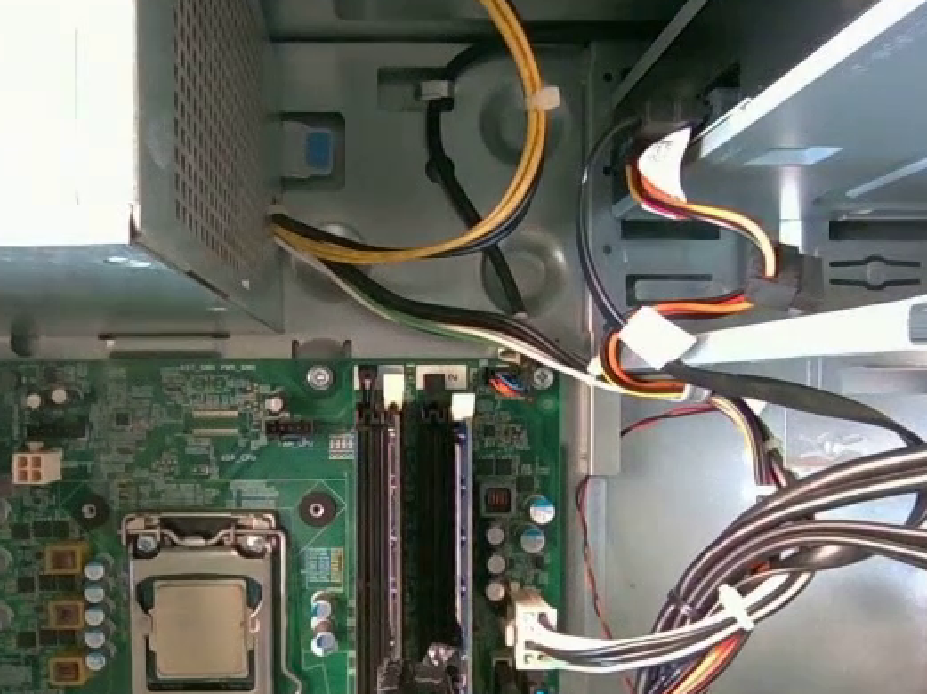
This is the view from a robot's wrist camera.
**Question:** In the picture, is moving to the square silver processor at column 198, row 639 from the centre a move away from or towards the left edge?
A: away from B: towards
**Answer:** B: towards

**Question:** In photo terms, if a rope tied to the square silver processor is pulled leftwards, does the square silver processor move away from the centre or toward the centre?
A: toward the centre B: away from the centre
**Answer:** B: away from the centre

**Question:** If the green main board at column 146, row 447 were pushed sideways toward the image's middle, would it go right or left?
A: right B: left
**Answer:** A: right

